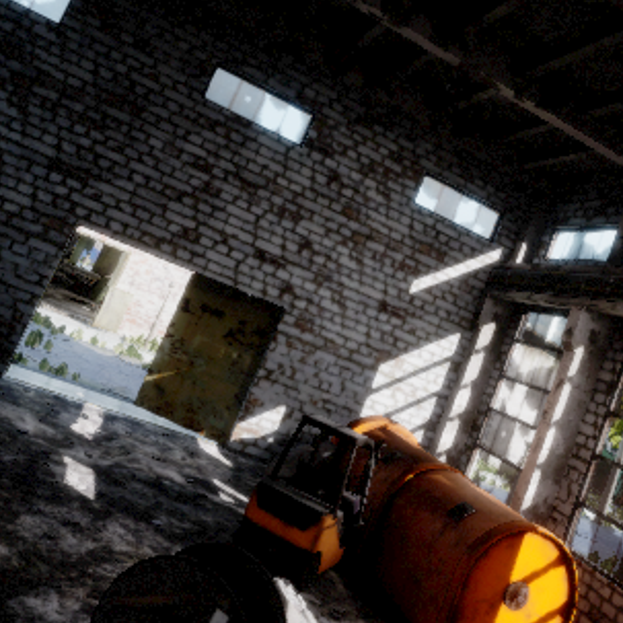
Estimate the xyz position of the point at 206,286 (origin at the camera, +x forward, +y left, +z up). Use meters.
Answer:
(18.51, 2.80, 0.77)

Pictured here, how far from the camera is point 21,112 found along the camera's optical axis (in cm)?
1564

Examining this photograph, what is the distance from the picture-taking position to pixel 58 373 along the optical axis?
20.5 m

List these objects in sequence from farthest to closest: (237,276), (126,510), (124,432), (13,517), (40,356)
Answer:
1. (40,356)
2. (237,276)
3. (124,432)
4. (126,510)
5. (13,517)

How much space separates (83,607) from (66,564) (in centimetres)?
97

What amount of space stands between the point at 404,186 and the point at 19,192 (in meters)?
9.67

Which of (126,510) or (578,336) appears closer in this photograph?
(126,510)

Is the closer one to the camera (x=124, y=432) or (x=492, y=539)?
(x=492, y=539)

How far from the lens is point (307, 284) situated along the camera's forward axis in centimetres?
1777

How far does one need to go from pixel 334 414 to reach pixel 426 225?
587 centimetres

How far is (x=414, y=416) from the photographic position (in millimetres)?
18947

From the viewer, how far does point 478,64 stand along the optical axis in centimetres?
1340

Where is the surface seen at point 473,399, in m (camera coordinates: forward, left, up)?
(18.95, -4.74, -2.48)

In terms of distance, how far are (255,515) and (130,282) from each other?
85.2 feet

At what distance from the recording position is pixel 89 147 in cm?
1607

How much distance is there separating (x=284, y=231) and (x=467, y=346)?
6412 millimetres

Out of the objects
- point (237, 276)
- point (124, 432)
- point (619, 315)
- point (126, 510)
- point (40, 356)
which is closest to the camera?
point (126, 510)

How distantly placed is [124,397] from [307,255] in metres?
7.62

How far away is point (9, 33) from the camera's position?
15394 mm

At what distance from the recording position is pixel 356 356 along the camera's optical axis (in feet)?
60.1

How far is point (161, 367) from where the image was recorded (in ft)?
60.9

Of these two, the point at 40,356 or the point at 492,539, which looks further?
the point at 40,356

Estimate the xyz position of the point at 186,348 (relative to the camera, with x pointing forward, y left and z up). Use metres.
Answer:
(18.46, 3.30, -0.90)
